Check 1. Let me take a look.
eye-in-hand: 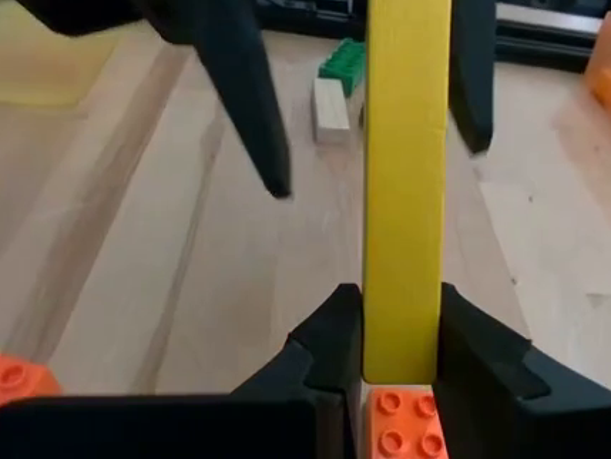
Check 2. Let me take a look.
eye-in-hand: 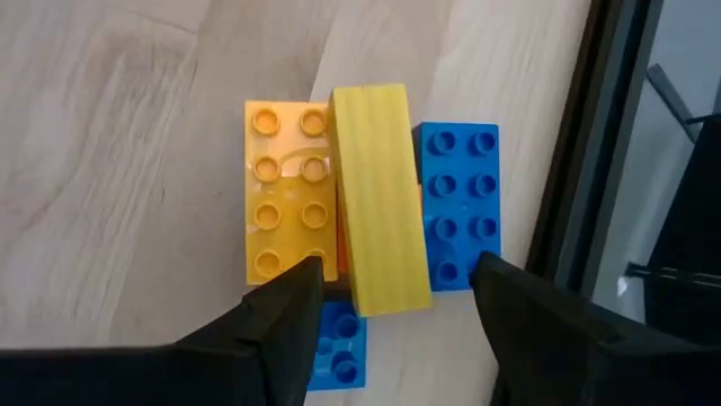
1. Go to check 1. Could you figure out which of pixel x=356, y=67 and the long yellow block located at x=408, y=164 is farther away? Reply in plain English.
It's pixel x=356, y=67.
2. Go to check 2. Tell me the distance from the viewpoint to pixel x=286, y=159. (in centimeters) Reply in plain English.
The camera is 12.6 centimeters from pixel x=286, y=159.
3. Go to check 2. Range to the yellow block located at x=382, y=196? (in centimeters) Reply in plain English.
It's roughly 11.3 centimeters from the lens.
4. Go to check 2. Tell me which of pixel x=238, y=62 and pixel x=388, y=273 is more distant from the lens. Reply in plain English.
The farther one is pixel x=238, y=62.
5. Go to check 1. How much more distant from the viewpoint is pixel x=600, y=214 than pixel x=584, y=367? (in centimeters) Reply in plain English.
8.6 centimeters.
